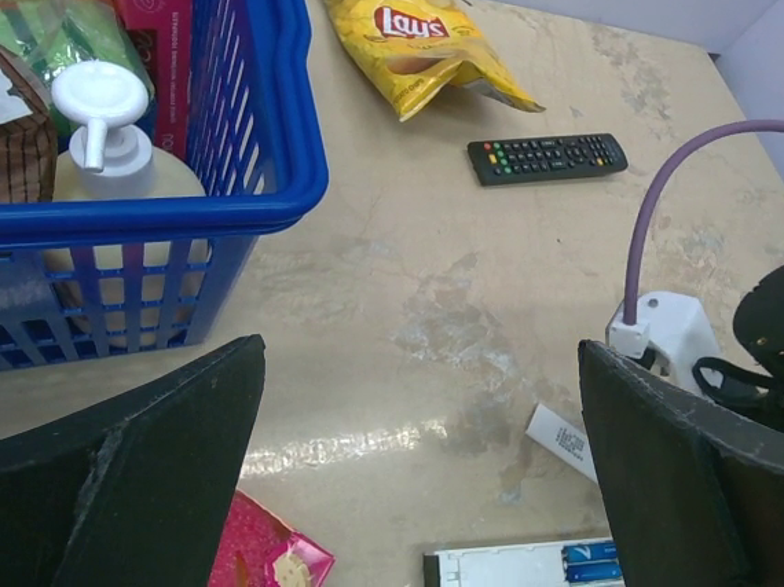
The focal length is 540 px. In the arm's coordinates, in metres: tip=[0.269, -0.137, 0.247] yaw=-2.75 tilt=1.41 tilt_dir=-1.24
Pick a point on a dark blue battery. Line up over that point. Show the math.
Dark blue battery: at (575, 553)
Going straight down, the gripper lands at: (295, 487)
Gap right in the image ≈ 0.186 m
Gap up in the image ≈ -0.034 m
Image right, in the arm's axes = (cos(yaw), sin(yaw)) = (cos(-2.75), sin(-2.75)) = (-0.924, -0.382)
Image up, in the arm's axes = (-sin(yaw), cos(yaw)) = (0.382, -0.924)
Move = gap right × image right + gap up × image up = 0.186 × (-0.924, -0.382) + (-0.034) × (0.382, -0.924) = (-0.185, -0.040) m
Goal = tip + move = (0.269, -0.137) + (-0.185, -0.040) = (0.084, -0.177) m
Length of the move = √((-0.185)² + (-0.040)²) = 0.189 m
Already lined up (within 0.02 m)? 0.189 ≥ 0.02, so no
